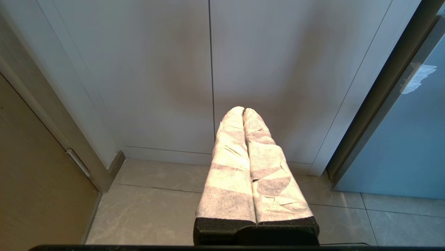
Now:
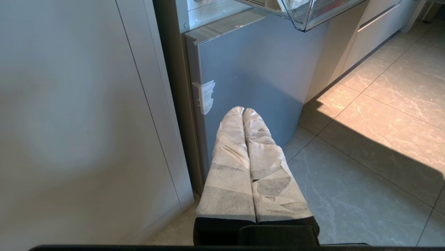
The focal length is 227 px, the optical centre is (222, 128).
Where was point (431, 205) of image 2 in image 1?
out of view
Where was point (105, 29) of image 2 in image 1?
out of view
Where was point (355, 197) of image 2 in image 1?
[416, 214]
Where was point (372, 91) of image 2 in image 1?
out of view
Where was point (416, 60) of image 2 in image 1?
out of view
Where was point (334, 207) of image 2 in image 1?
[389, 217]
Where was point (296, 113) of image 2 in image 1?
hidden
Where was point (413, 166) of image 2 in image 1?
out of view
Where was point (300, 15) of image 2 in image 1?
out of view
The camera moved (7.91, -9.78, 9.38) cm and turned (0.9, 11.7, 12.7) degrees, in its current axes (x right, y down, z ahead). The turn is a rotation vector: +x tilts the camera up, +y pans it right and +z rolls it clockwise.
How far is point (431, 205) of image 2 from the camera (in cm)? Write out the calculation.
Match in image 1: out of view, so can't triangulate
Depth ≈ 101.5 cm
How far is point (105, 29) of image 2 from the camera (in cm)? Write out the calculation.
Match in image 1: out of view, so can't triangulate
Depth ≈ 36.9 cm
